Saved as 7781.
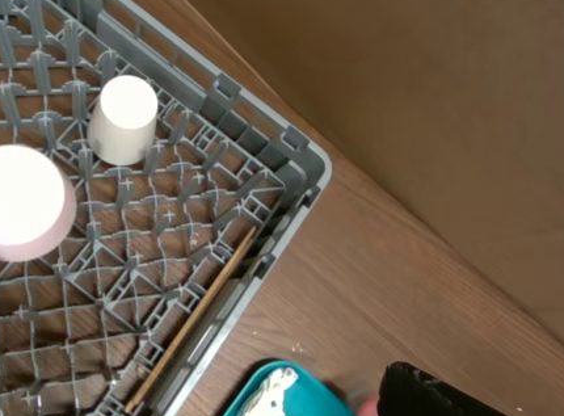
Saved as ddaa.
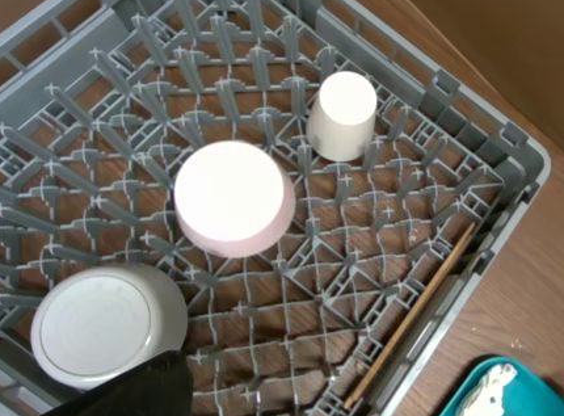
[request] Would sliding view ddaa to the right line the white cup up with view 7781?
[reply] no
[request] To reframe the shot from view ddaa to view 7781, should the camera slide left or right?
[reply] right
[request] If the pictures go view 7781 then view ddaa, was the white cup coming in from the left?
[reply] yes
